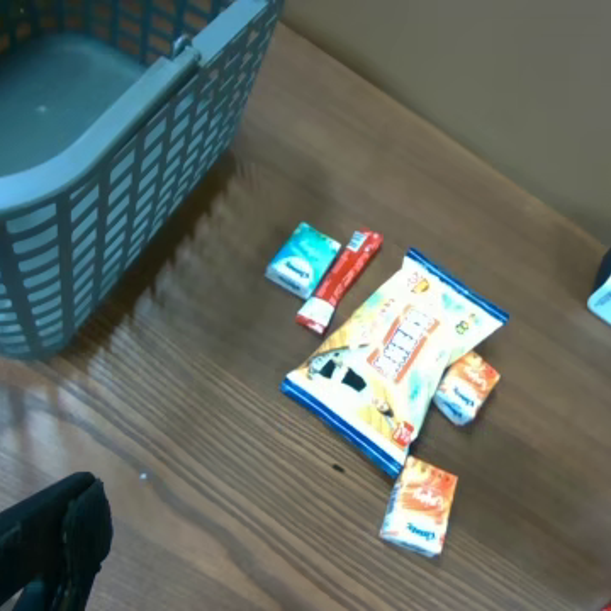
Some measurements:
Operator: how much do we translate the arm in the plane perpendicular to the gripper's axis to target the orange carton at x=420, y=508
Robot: 0.033 meters right / 0.307 meters down.
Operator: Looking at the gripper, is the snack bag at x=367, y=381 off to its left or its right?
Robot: Left.
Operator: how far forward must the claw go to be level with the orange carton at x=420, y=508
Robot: 0.292 meters.
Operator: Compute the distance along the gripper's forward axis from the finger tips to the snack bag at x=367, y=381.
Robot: 0.380 meters.
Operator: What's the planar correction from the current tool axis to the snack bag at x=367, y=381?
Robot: 0.016 meters left / 0.229 meters down.
